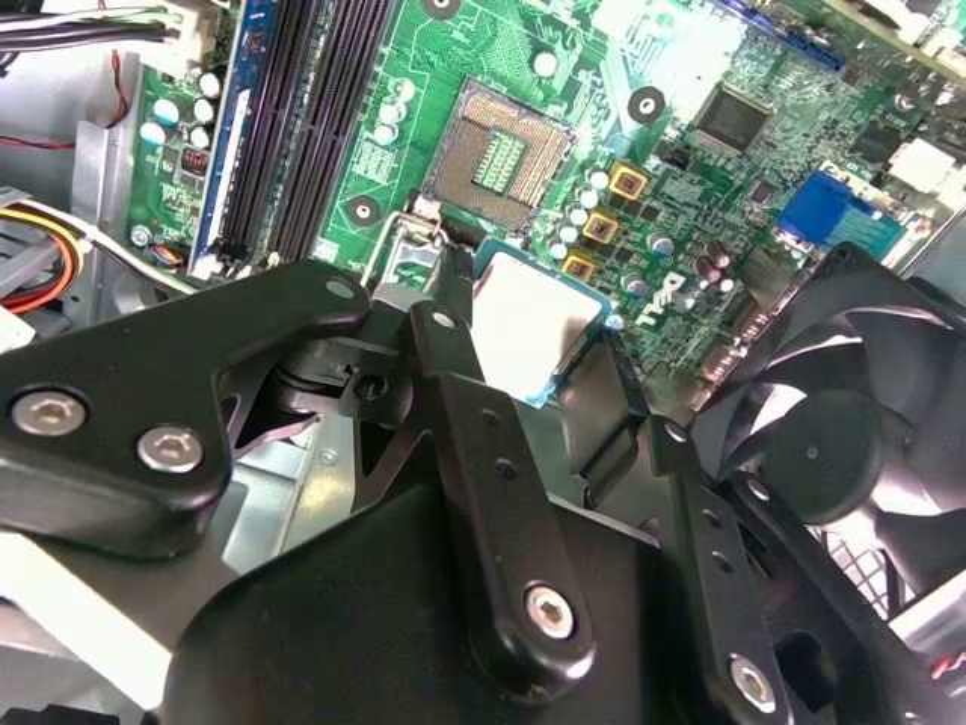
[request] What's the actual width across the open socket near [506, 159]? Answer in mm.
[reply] 40 mm
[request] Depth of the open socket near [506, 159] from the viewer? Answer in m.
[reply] 0.209 m
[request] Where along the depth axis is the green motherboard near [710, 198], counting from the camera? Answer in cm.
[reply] 21.9 cm
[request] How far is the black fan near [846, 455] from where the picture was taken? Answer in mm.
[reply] 150 mm
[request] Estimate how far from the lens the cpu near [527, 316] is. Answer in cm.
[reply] 15.0 cm
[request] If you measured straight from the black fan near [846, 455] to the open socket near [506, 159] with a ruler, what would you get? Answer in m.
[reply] 0.139 m
